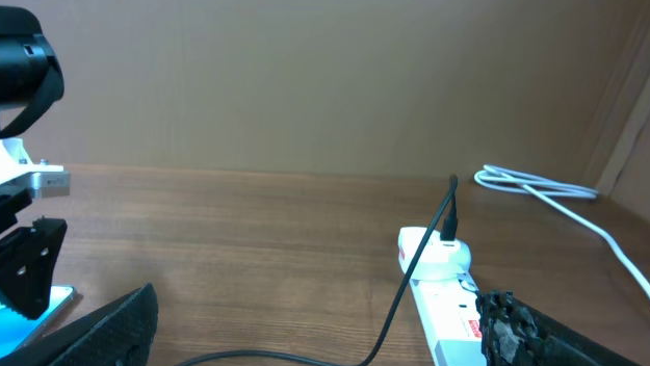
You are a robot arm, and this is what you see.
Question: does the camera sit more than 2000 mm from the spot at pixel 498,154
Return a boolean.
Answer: False

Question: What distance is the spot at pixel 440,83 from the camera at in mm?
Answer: Roughly 587 mm.

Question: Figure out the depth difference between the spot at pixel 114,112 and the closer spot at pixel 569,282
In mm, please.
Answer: Roughly 190 mm.

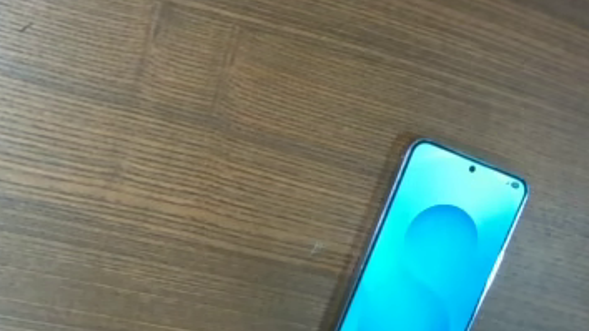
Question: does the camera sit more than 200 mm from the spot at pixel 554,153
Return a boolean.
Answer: True

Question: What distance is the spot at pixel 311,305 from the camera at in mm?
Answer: Roughly 276 mm.

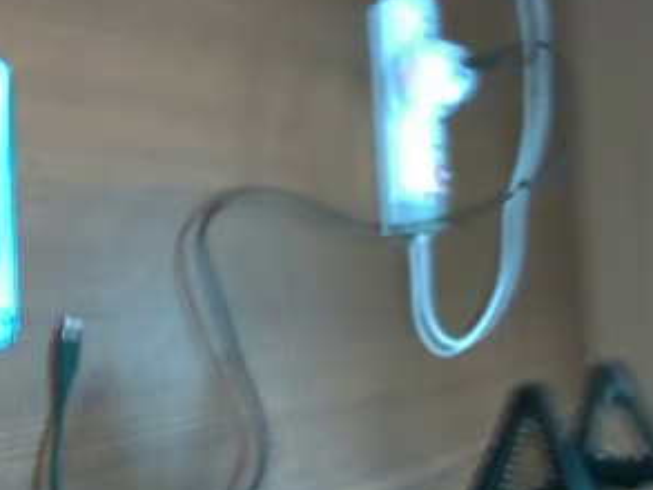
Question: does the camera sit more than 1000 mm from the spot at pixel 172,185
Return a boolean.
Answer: False

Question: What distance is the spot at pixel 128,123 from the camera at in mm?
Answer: Roughly 432 mm.

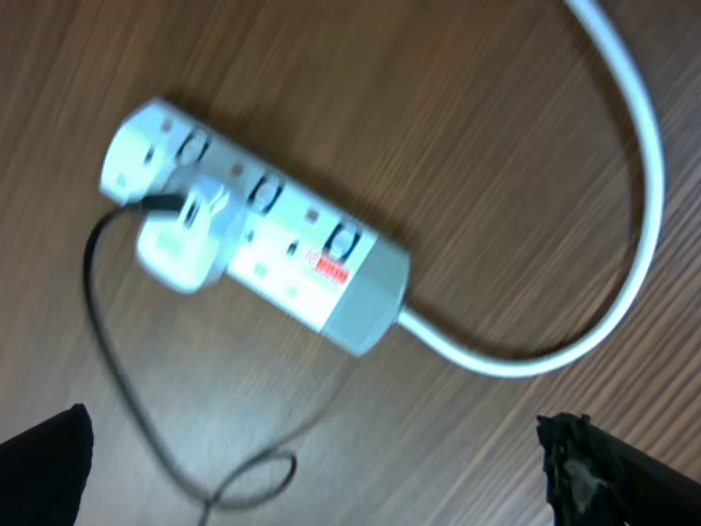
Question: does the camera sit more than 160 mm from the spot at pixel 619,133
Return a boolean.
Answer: True

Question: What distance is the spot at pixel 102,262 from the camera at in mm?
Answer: Roughly 335 mm.

